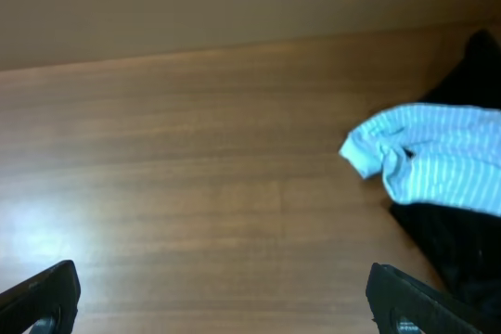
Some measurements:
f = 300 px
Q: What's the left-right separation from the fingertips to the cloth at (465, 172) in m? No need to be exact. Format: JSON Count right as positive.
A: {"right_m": 0.30}
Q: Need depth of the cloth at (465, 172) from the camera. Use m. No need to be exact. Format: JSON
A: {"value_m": 0.39}
